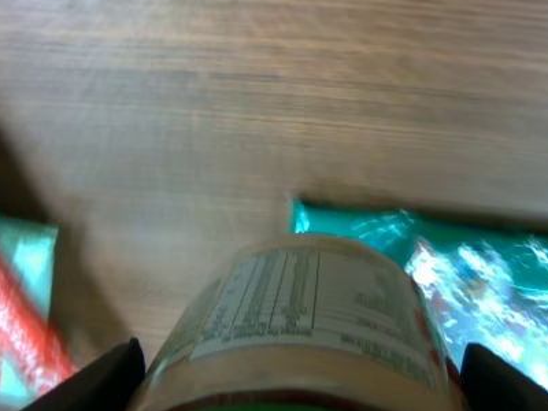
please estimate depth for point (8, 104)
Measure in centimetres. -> roughly 20.1 cm
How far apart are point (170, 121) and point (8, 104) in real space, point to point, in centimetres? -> roughly 7.3 cm
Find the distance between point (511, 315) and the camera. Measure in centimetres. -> roughly 20.4 cm
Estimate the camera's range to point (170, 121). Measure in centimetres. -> roughly 19.5 cm
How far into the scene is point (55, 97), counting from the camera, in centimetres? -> roughly 19.7 cm
